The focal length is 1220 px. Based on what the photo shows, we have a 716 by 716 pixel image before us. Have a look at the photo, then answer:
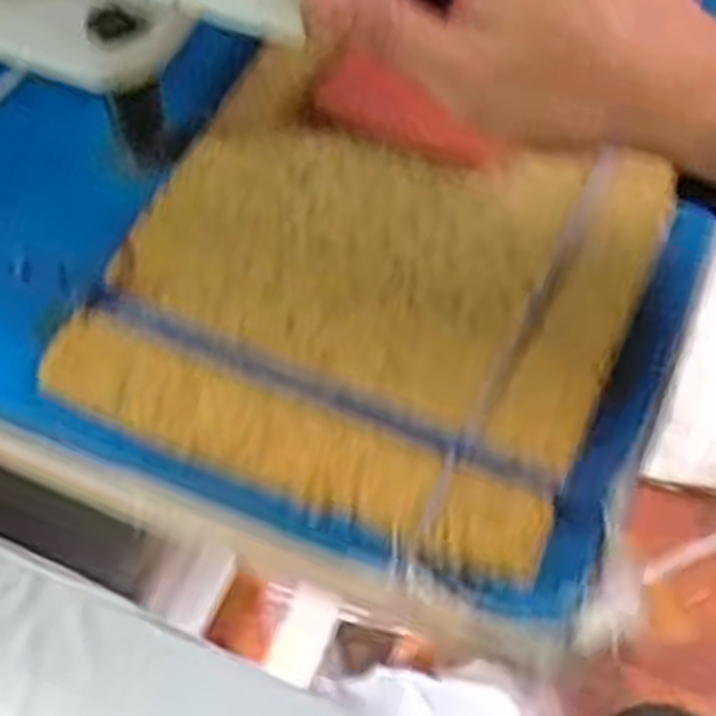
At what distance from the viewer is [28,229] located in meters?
0.469

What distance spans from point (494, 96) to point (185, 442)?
156 mm

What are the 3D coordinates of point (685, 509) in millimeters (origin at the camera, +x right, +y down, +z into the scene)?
(405, 186, 1510)

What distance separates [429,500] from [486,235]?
110 millimetres

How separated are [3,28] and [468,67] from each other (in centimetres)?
19.0

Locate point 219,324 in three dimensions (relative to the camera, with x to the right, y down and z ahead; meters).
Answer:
(-0.050, -0.012, 0.437)

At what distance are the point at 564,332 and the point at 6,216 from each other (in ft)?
0.720

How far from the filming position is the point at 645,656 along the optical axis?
142.5 centimetres

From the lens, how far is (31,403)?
43.8cm

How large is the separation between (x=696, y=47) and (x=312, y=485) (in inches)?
7.21

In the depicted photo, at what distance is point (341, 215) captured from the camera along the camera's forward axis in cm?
45.9

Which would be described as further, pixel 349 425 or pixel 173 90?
pixel 173 90

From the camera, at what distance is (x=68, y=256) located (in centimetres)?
45.7

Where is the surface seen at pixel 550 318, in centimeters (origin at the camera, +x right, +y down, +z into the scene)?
(6.9, -1.4, 43.5)

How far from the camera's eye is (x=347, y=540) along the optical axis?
0.402 m

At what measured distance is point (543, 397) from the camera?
0.414 meters

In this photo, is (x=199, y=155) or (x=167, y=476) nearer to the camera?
(x=167, y=476)

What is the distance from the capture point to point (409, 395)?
1.366 feet

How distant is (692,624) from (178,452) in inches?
45.61

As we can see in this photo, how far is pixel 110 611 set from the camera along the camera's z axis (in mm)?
520
